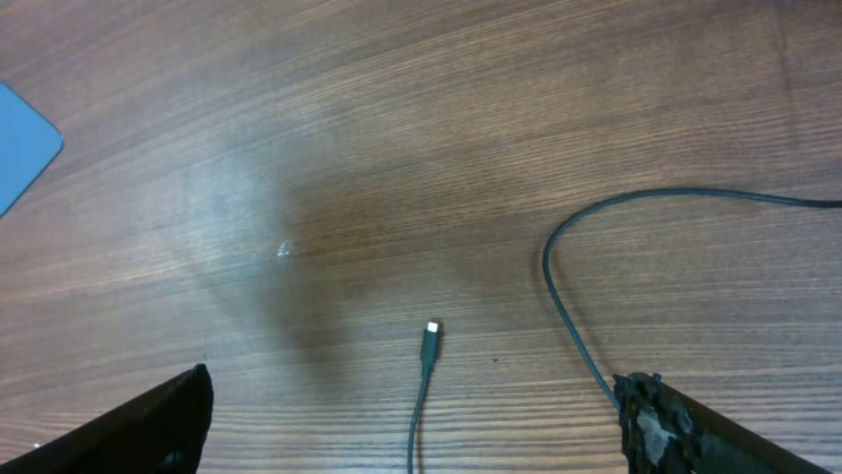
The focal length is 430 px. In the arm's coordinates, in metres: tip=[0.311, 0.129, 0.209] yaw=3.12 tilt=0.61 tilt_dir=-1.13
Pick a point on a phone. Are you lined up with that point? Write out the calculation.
Phone: pixel (30, 137)
Spot straight below the gripper: (509, 318)
Error right in the picture ≈ -0.182 m
Error up in the picture ≈ 0.084 m
Picture right, in the arm's axes = (cos(yaw), sin(yaw)) = (cos(3.12), sin(3.12)) = (-1.000, 0.022)
Picture up, in the arm's axes = (-sin(yaw), cos(yaw)) = (-0.022, -1.000)
Move = error right × picture right + error up × picture up = -0.182 × (-1.000, 0.022) + 0.084 × (-0.022, -1.000) = (0.180, -0.088) m
Goal = tip + move = (0.311, 0.129) + (0.180, -0.088) = (0.491, 0.041) m
Length of the move = √(0.180² + (-0.088)²) = 0.200 m
Lined up (within 0.02 m)? 0.200 ≥ 0.02, so no
